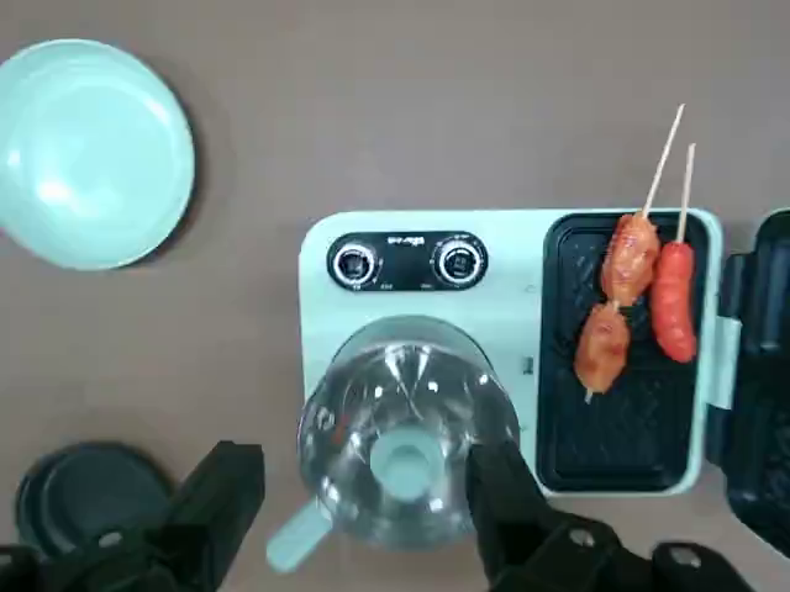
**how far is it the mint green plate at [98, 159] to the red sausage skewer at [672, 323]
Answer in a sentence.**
Between the mint green plate at [98, 159] and the red sausage skewer at [672, 323], the distance is 0.522 m.

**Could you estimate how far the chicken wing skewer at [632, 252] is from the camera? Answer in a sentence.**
The camera sees the chicken wing skewer at [632, 252] at a depth of 0.374 m.

